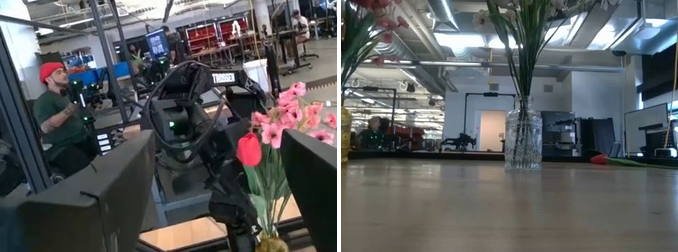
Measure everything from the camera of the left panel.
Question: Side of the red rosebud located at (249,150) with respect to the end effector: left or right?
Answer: right

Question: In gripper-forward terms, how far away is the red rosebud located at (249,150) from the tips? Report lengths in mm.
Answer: 278 mm

